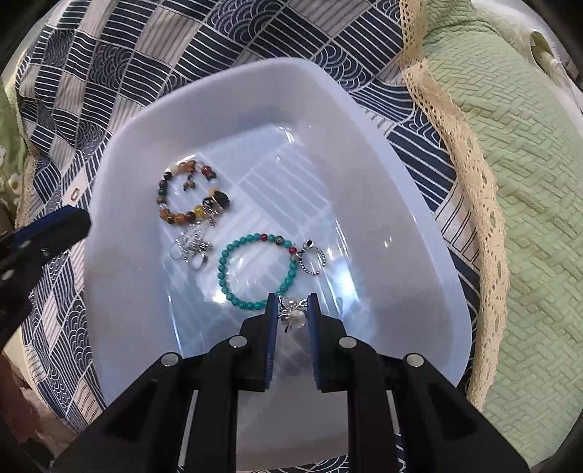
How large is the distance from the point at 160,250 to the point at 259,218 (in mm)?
97

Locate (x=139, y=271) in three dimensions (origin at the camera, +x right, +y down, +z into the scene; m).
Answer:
(-0.121, 0.024, 0.150)

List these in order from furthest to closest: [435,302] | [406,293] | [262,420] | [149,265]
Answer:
1. [149,265]
2. [262,420]
3. [406,293]
4. [435,302]

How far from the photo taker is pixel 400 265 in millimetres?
114

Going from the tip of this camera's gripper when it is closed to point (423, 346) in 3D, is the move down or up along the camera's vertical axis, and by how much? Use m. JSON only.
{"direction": "down", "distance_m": 0.021}

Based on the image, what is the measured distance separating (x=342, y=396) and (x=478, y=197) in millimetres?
170

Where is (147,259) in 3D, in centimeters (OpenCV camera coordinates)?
(-12.2, 1.5, 16.4)

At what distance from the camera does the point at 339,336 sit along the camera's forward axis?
88 millimetres

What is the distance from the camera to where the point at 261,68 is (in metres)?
0.161

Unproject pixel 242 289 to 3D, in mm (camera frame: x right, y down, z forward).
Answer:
(-36, 36, 165)

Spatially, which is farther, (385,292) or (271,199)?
(271,199)

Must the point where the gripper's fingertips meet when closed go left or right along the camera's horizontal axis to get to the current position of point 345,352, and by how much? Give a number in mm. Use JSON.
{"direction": "right", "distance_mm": 19}

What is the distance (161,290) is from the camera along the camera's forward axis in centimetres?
16.5

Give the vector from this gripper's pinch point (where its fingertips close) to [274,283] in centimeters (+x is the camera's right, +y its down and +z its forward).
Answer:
(-1.2, -0.6, 3.5)

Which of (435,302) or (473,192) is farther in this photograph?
(473,192)

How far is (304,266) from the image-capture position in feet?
0.539

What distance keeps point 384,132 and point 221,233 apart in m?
0.170

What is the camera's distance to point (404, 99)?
18.5 centimetres

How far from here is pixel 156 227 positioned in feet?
0.610

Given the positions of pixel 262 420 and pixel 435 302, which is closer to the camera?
pixel 435 302

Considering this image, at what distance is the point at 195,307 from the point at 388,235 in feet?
0.492

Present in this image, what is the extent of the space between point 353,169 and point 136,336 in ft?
0.627

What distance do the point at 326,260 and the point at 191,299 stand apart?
112mm

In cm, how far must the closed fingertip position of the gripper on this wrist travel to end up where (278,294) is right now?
3.1

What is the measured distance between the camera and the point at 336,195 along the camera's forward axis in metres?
0.171

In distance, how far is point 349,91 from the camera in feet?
0.699

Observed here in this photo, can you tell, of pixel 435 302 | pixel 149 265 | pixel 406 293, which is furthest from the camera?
pixel 149 265
